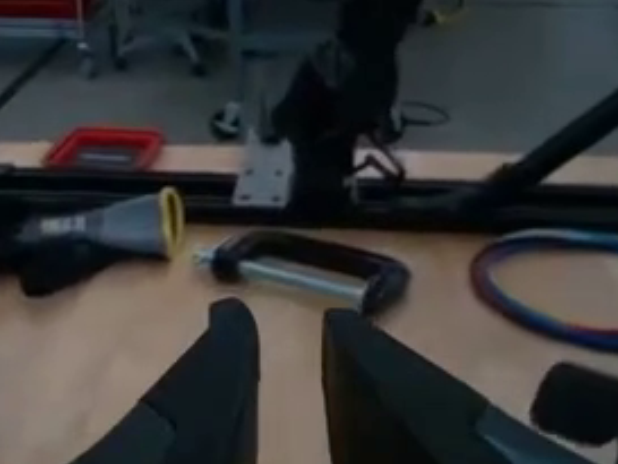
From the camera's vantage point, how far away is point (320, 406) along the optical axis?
19.18 inches

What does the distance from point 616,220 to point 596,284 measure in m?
0.093

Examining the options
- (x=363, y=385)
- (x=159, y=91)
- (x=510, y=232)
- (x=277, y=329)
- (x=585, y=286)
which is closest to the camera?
(x=363, y=385)

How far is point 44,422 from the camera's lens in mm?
461

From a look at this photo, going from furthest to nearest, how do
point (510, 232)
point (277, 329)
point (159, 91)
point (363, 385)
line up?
point (159, 91)
point (510, 232)
point (277, 329)
point (363, 385)

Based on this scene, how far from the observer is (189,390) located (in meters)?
0.076

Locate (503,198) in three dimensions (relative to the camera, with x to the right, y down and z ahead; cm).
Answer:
(17.2, -3.1, 68.5)

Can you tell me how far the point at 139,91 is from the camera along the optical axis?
3.229m

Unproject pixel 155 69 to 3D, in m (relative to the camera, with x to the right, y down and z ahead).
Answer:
(-0.756, -0.798, 3.509)

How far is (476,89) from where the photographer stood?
3279mm

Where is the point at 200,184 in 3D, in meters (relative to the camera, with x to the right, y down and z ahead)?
(-0.109, -0.047, 0.720)

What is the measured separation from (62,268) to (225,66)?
306.0cm

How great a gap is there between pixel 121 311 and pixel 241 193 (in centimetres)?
18.3

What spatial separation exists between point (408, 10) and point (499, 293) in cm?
22.7

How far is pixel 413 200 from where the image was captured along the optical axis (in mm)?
697

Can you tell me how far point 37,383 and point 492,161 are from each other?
1.694 feet

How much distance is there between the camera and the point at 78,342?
53.1 centimetres

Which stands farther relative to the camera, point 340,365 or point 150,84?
point 150,84

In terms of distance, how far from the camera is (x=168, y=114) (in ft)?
9.914

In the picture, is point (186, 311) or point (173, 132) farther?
point (173, 132)

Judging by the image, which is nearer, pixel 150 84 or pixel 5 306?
pixel 5 306

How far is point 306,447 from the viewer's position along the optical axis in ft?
1.492

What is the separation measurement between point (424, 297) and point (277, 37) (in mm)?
2884
